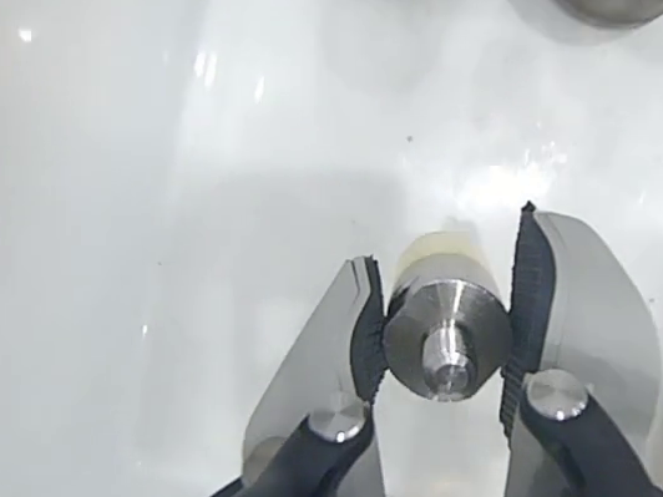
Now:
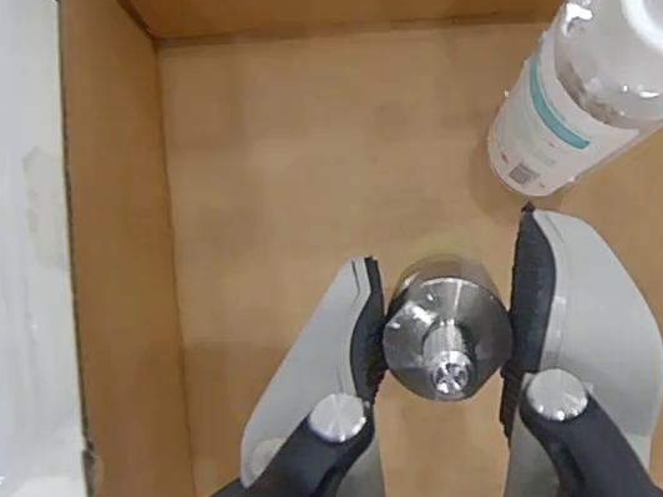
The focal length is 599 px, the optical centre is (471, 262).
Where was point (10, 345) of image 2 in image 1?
out of view
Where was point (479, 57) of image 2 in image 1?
out of view
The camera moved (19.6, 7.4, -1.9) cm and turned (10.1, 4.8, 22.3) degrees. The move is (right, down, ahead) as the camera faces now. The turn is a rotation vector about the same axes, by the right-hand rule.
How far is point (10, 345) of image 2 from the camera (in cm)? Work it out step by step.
In image 1: out of view, so can't triangulate
Depth ≈ 11.9 cm
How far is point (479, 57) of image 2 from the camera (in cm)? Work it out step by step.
In image 1: out of view, so can't triangulate
Depth ≈ 23.6 cm
